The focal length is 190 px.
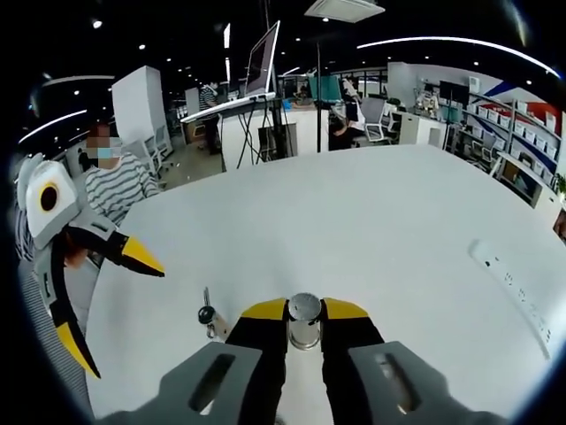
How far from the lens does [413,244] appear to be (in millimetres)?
212

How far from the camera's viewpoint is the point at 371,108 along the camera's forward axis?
2.063 metres

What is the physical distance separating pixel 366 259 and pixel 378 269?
1.9 centimetres

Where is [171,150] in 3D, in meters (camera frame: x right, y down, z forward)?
(-3.005, -1.626, 3.642)

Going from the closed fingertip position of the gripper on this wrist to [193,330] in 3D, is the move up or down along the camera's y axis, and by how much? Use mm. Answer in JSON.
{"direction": "down", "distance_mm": 49}

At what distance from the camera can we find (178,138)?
393.5cm

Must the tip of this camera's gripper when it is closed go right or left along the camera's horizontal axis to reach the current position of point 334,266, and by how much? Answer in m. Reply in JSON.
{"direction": "right", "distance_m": 0.041}

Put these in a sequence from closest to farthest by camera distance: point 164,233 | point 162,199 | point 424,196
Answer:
point 164,233 < point 424,196 < point 162,199

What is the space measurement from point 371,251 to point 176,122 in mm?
5318

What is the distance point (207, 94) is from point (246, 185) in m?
3.261

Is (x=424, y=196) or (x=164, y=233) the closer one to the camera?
(x=164, y=233)

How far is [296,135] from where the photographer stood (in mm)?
1834

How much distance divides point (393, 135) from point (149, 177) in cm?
365.3

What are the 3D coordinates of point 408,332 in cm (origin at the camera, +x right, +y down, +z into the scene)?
(10.5, 10.7, 12.5)

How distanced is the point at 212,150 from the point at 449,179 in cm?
385.7

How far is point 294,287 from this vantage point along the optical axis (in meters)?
0.181

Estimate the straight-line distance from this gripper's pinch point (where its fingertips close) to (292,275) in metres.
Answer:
0.068

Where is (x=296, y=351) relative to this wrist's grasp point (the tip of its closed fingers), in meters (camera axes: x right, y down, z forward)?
(-0.002, 0.050, 0.001)

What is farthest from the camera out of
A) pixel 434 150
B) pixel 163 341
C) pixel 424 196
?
pixel 434 150

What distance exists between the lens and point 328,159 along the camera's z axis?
46.9 centimetres

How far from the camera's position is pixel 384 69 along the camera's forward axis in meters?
3.870

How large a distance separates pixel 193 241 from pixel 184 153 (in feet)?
15.132

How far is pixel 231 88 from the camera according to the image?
3.655 metres

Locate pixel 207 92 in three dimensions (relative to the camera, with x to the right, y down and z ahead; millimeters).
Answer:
(-1506, -2149, 2463)

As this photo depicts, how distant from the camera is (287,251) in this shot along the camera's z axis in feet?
0.730

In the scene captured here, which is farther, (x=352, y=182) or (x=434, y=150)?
(x=434, y=150)

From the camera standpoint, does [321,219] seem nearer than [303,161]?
Yes
